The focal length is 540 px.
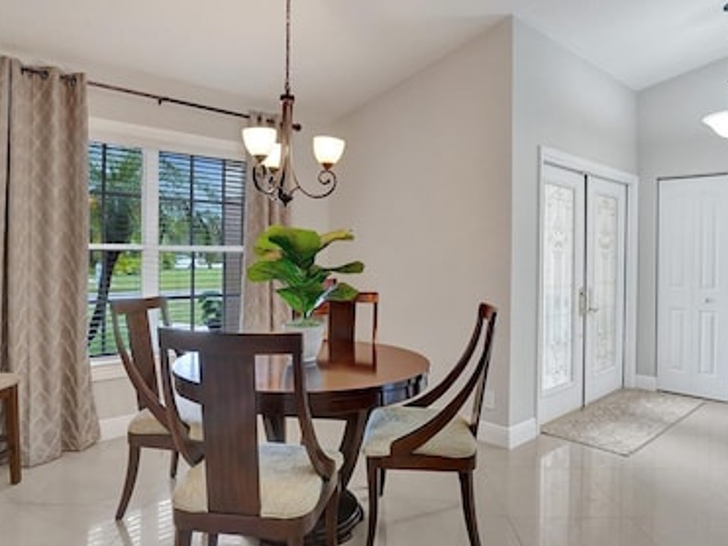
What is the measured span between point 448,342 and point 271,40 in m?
2.39

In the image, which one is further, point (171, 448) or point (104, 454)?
point (104, 454)

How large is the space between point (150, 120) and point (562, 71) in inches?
121

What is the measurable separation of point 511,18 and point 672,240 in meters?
2.83

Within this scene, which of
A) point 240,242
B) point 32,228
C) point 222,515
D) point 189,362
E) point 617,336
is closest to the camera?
point 222,515

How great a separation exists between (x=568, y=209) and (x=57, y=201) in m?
3.66

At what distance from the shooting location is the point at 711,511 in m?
2.78

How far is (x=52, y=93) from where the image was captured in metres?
3.20

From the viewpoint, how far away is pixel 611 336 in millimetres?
5098

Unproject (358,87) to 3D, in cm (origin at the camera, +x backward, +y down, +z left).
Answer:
(-430, -149, 5)

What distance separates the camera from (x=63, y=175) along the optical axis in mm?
3297

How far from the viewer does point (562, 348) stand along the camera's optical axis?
4.41 metres

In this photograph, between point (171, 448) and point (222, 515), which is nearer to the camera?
point (222, 515)

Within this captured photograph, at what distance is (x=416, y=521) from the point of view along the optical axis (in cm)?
262

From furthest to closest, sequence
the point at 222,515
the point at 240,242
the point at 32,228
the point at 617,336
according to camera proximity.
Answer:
1. the point at 617,336
2. the point at 240,242
3. the point at 32,228
4. the point at 222,515

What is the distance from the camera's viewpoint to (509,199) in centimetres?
357

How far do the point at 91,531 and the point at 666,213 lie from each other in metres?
5.16

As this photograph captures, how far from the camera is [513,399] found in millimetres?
3648

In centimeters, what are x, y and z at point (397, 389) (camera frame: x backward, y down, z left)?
(-209, 44, -13)

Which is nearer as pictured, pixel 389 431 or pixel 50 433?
pixel 389 431

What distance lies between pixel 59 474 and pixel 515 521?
97.3 inches

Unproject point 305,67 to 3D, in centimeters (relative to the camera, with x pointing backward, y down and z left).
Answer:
(-387, -149, 42)

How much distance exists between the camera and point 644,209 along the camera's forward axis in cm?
523
